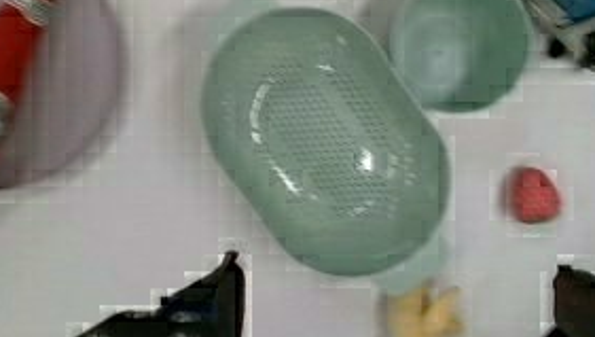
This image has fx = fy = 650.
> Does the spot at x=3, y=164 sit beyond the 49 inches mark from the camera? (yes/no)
no
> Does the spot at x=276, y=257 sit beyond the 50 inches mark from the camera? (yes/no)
no
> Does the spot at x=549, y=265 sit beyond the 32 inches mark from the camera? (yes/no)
no
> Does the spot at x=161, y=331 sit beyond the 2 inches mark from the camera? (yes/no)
yes
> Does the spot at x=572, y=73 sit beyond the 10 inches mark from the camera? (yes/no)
yes
